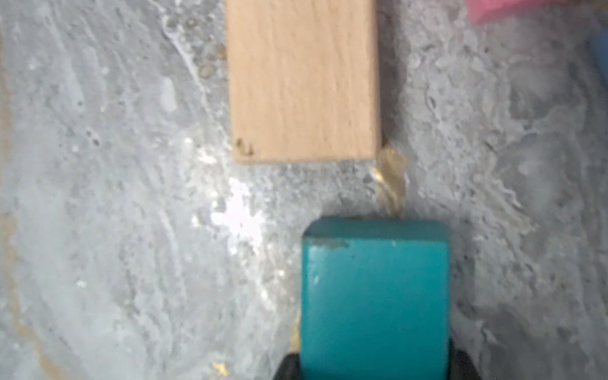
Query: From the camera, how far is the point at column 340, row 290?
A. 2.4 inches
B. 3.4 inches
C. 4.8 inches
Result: B.
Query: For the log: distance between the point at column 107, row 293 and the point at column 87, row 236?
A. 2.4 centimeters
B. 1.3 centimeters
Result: B.
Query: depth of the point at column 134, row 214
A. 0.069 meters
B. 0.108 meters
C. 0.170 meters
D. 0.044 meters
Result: B.
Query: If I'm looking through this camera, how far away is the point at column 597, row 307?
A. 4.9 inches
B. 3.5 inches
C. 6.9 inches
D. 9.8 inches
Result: B.
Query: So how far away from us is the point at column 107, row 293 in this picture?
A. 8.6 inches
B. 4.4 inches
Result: B.
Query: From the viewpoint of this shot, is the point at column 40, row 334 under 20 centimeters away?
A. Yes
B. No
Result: A.
